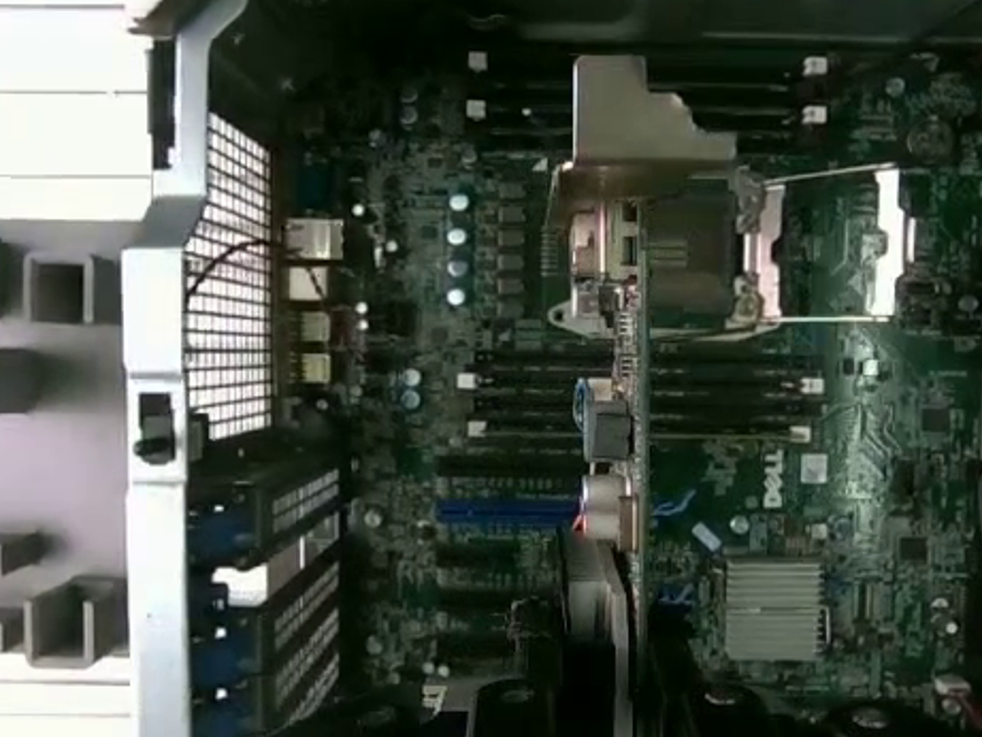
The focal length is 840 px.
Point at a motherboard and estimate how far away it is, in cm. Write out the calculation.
Pixel: (808, 288)
Edges: (292, 370), (980, 384)
Span in pixels = sqrt((980 - 292)**2 + (384 - 370)**2) = 688 px
Actual span ~ 30.3 cm
Depth = focal length * actual span / span in pixels = 840 * 30.3 / 688 = 37.0 cm
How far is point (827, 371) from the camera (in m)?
0.37
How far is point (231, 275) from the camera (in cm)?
29.3
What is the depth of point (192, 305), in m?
0.26
